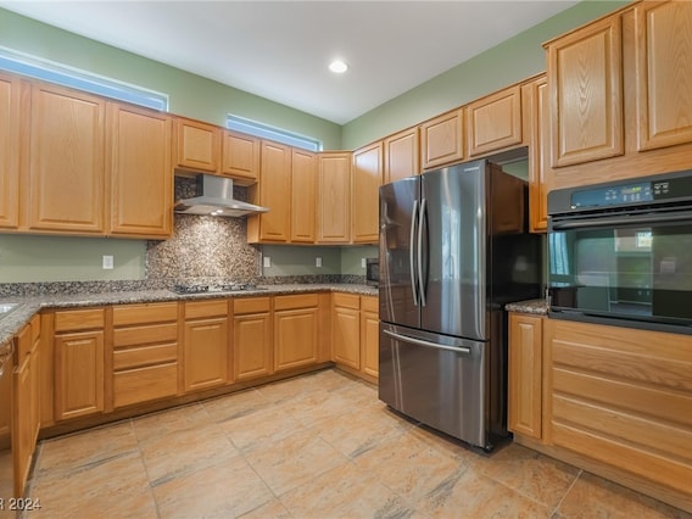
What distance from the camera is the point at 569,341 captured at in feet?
6.00

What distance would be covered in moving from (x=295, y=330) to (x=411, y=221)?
5.48ft

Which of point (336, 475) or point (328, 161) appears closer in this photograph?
point (336, 475)

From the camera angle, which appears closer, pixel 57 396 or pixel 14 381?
pixel 14 381

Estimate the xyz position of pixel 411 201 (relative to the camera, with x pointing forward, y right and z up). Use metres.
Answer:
(2.44, 0.49, 0.43)

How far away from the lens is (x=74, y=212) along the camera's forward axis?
257 centimetres

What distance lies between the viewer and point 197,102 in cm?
344

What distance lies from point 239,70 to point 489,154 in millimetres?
2508

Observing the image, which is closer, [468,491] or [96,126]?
[468,491]

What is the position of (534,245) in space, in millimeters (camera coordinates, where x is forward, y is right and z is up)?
(2423, 1402, 104)

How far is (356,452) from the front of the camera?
2089mm

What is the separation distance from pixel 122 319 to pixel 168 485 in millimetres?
1209

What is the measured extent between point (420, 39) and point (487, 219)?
5.95 ft

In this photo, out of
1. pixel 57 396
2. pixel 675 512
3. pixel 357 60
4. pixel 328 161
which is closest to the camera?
pixel 675 512

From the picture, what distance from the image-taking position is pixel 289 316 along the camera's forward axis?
131 inches

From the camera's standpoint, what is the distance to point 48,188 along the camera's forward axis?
2485 millimetres

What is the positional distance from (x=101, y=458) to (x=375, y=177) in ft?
10.0

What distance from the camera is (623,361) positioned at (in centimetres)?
163

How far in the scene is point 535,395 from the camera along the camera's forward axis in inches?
77.9

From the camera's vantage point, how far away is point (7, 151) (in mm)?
2352

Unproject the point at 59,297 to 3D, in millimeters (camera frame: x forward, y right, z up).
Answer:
(2532, -2064, -277)

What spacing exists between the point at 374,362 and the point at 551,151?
2.20 m

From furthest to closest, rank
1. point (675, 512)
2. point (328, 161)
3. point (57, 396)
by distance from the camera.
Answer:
point (328, 161)
point (57, 396)
point (675, 512)
